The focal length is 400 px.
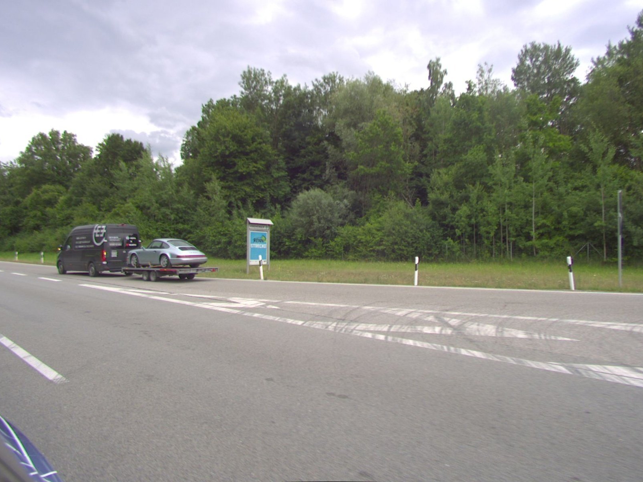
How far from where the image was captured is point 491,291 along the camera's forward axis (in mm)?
11947

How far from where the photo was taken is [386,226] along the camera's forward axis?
31219 millimetres

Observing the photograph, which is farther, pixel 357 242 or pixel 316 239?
pixel 316 239

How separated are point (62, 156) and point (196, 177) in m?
38.6

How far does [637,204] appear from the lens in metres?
24.4

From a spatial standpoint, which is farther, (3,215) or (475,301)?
(3,215)

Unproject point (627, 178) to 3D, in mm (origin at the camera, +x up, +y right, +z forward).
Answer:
(4232, 21544, 27490)

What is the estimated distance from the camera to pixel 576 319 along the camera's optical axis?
24.3 feet

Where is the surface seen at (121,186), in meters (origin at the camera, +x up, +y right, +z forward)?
(6.32, -23.79, 48.52)

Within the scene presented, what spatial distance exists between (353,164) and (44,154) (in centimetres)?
5580

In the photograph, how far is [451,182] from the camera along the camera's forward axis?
107 ft

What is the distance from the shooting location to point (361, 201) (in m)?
40.0

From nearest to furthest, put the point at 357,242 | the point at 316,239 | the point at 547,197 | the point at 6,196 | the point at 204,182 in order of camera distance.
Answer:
the point at 547,197, the point at 357,242, the point at 316,239, the point at 204,182, the point at 6,196

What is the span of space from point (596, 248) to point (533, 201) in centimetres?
486

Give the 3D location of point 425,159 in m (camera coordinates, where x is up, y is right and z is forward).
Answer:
(9.71, 12.79, 48.73)

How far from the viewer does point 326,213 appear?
36.5 meters

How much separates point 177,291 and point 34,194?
62165 mm

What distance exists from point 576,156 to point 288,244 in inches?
1163

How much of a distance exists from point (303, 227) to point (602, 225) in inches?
920

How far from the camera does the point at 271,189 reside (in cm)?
4636

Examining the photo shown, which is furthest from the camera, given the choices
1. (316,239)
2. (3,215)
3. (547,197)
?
(3,215)

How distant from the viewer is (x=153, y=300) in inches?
435

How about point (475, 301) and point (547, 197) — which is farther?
point (547, 197)
